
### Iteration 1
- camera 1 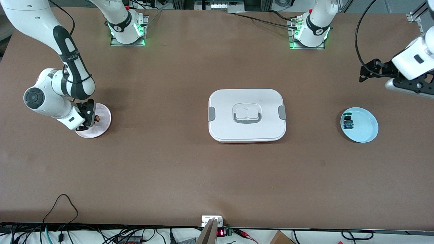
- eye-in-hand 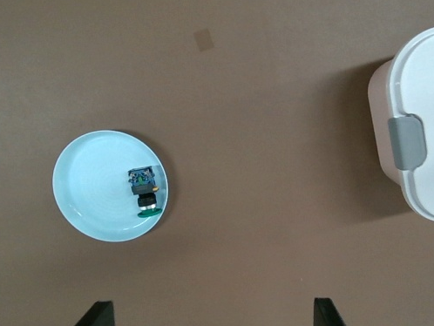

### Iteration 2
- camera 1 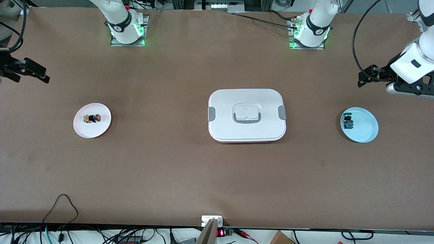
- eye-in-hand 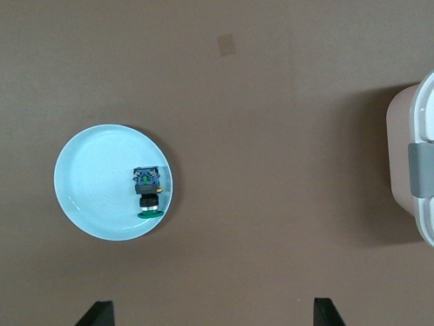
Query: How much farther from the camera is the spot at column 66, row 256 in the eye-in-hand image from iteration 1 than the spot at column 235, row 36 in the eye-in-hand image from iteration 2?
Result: 8 cm
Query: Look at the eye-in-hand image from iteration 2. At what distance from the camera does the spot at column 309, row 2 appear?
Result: approximately 50 cm
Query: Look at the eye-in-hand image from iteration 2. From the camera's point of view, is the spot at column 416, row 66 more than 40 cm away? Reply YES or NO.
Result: YES
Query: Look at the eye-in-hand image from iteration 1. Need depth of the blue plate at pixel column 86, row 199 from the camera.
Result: approximately 57 cm
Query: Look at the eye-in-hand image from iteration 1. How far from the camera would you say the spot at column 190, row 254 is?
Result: approximately 58 cm
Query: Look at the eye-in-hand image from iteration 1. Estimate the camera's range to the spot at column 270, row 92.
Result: approximately 53 cm
